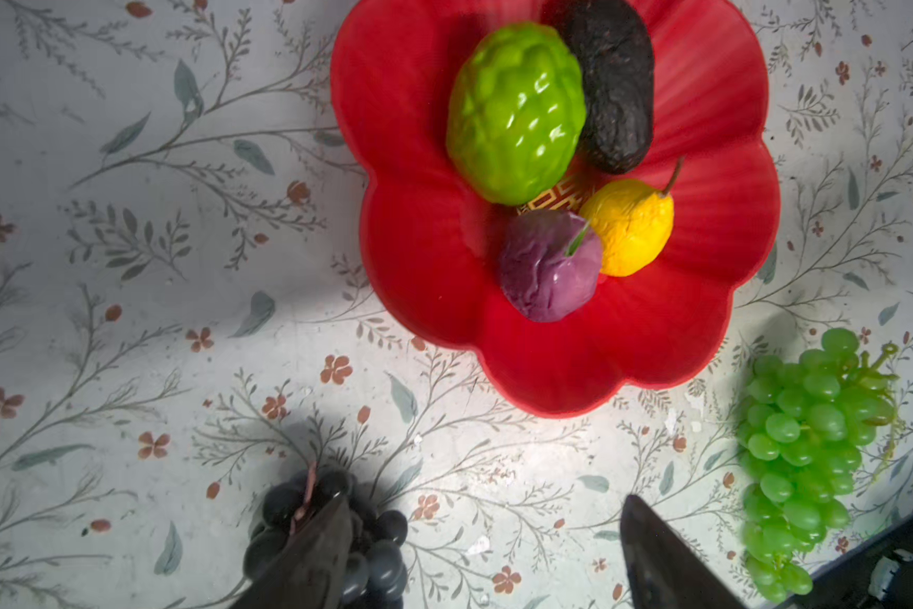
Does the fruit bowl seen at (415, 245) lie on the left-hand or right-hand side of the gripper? Pretty sure it's left.
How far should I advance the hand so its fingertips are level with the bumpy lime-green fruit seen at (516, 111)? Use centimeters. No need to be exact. Approximately 11 centimeters.
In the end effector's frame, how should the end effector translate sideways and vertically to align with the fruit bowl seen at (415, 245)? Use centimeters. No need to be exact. Move the gripper 3 centimeters left and 4 centimeters up.
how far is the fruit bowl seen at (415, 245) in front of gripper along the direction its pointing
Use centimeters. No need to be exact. 12 centimeters in the pointing direction.
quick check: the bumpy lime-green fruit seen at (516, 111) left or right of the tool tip Confirmed: right.
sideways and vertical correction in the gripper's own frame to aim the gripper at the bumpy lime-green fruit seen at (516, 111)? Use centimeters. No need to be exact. It's 2 centimeters right and 9 centimeters up.
